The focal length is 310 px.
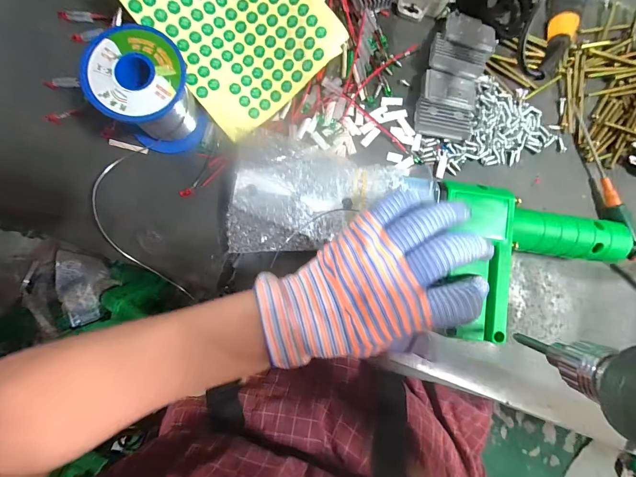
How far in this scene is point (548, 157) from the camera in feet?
0.944

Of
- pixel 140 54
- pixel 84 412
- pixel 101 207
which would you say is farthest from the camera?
pixel 101 207

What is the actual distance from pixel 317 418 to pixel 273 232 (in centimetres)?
18.3

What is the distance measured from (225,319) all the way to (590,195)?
335 mm

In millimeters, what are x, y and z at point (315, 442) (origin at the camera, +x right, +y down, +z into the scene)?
(-2, 184, 281)

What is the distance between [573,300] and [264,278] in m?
0.273

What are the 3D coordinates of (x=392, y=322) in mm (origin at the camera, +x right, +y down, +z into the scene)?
(46, 52, 193)

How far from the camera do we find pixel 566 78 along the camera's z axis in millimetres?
289

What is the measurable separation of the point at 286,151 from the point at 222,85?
0.269 ft

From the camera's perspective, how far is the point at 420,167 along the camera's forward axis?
0.897 feet

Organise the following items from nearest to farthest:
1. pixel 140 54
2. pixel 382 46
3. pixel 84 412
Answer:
pixel 84 412
pixel 140 54
pixel 382 46

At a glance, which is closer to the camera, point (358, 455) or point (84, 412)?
point (84, 412)

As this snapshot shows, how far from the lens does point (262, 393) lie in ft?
1.040

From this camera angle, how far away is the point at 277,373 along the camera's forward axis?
1.116 feet

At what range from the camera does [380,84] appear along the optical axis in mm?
278

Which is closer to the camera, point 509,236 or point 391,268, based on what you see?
point 391,268

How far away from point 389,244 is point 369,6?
221 millimetres

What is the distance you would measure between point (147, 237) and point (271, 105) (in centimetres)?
15.4

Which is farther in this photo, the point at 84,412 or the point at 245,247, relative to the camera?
the point at 245,247

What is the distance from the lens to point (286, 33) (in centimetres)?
26.2

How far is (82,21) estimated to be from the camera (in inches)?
10.51

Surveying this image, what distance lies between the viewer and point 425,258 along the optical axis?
0.192m

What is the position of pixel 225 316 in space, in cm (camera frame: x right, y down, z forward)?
(-6.2, 5.2, 20.8)
